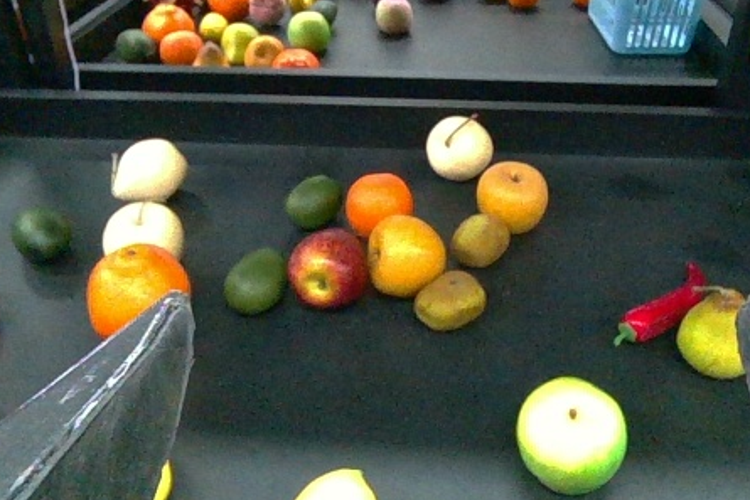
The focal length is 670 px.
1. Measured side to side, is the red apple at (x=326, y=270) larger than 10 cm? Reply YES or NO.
NO.
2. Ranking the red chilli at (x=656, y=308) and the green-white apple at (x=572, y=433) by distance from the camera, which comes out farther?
red chilli
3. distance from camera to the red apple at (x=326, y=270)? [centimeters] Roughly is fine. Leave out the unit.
66
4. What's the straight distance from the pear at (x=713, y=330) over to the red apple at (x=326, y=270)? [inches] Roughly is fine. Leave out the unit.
14
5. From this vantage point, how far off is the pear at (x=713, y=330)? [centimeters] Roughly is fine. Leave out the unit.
59
